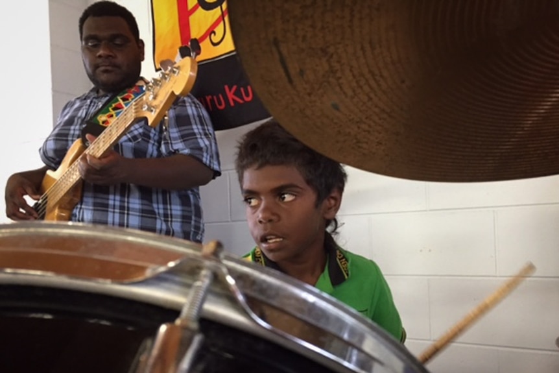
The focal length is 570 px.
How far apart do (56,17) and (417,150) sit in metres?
1.44

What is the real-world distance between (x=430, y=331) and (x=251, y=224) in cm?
46

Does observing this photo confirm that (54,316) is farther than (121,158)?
No

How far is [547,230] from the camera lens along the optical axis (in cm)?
105

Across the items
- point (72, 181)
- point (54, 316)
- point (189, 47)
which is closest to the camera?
point (54, 316)

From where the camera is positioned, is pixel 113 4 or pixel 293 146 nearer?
pixel 293 146

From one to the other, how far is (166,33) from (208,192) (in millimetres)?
434

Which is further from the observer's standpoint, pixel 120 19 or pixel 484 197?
pixel 120 19

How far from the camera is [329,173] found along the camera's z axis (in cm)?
106

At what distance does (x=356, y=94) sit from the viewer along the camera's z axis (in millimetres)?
535

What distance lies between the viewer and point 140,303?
0.98ft

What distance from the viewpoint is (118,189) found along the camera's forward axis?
4.11ft

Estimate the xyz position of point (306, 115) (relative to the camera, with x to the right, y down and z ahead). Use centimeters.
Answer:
(3, -7, 53)

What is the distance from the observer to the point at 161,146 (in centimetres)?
129

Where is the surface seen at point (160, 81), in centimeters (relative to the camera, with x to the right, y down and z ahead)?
(-24, -21, 114)

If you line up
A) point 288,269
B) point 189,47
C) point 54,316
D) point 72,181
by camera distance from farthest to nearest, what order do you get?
point 189,47 > point 72,181 > point 288,269 > point 54,316

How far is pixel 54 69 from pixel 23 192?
47 centimetres

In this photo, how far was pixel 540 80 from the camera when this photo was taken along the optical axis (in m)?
0.56

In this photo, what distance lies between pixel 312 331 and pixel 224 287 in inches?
2.1

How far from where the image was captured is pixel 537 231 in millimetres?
1061

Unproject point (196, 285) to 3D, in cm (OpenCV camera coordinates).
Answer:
(-4, 5, 29)

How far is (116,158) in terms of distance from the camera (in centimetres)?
114

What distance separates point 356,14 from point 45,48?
4.79 feet
